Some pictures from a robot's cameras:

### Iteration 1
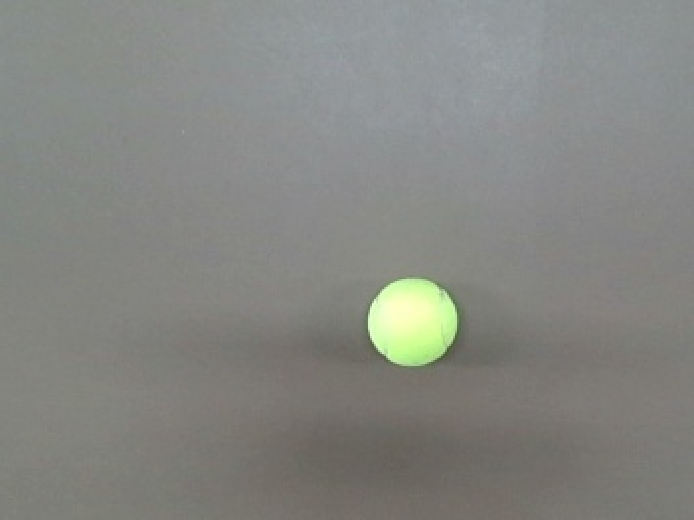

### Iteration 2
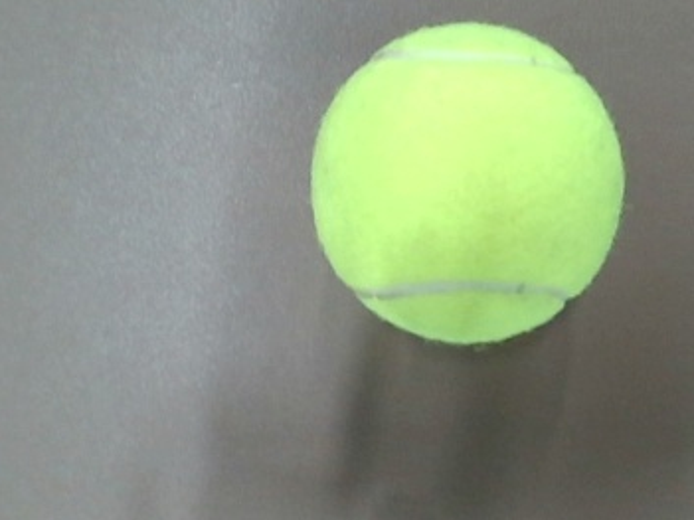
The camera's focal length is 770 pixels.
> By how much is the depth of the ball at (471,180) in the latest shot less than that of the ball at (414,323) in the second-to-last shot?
0.410 m
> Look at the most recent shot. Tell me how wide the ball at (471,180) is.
0.060 m
